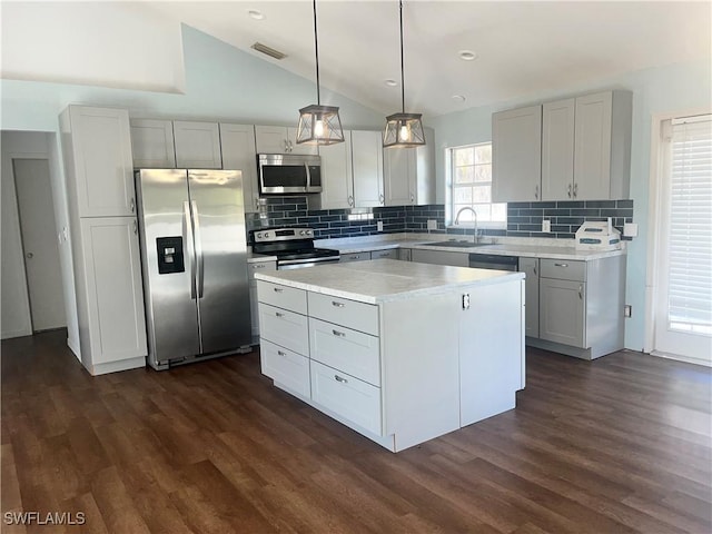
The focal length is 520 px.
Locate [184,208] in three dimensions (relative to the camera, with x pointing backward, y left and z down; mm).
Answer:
(-4586, 1510, -513)

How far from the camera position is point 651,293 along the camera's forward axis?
4.45 m

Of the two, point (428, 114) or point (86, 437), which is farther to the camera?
point (428, 114)

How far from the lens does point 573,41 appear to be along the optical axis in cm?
403

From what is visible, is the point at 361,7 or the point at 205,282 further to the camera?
the point at 205,282

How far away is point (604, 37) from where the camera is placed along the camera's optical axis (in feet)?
12.8

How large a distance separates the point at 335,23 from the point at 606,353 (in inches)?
144

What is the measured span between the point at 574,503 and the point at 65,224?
471cm

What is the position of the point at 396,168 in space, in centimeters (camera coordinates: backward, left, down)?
(-623, -48, -118)

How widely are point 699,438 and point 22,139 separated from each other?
6916 mm

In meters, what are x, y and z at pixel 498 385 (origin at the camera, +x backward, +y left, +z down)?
(-3.35, -0.92, 0.76)

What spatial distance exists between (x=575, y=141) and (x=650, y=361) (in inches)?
76.8

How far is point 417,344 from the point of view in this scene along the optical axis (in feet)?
9.58

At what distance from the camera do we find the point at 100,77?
15.9 ft

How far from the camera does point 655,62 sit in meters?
4.15

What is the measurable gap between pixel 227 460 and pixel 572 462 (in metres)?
1.86

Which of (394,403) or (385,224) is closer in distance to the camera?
(394,403)

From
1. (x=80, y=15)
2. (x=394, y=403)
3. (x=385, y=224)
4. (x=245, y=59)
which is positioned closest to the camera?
(x=394, y=403)

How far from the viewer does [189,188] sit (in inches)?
181

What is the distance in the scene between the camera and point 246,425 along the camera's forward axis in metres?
3.37

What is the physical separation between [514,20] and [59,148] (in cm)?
401

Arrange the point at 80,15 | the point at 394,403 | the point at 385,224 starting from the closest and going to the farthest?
1. the point at 394,403
2. the point at 80,15
3. the point at 385,224

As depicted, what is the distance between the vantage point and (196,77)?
208 inches
